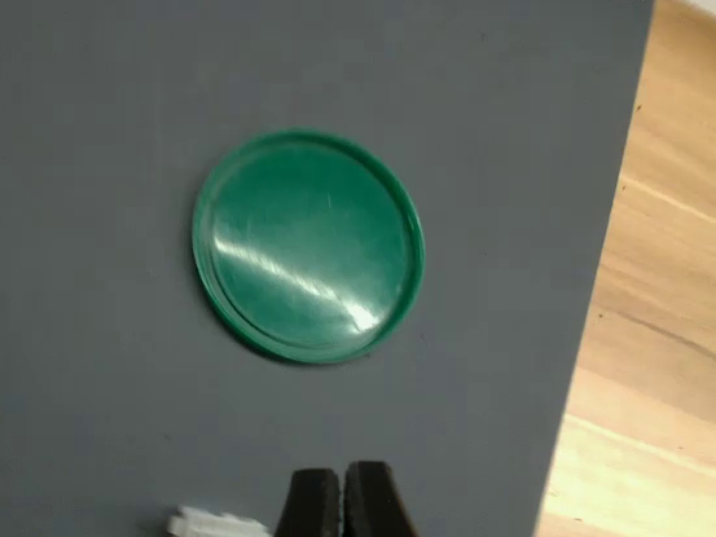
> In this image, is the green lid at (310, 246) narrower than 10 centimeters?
yes
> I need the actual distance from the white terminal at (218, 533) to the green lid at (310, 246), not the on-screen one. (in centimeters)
10.5 centimeters
